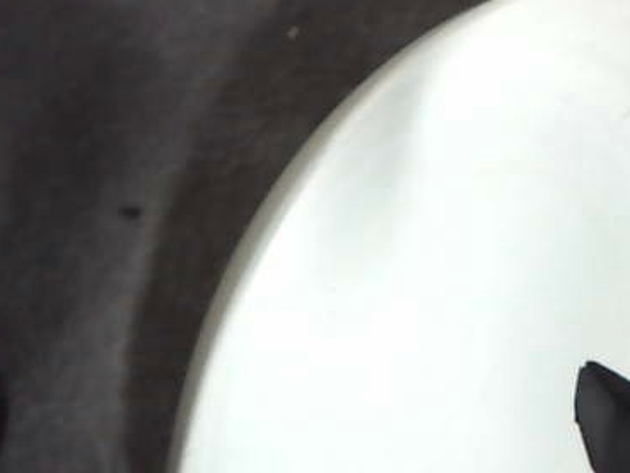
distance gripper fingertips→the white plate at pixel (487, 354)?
0.092 m
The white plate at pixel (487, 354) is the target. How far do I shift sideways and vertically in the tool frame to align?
0.049 m to the right, 0.036 m down
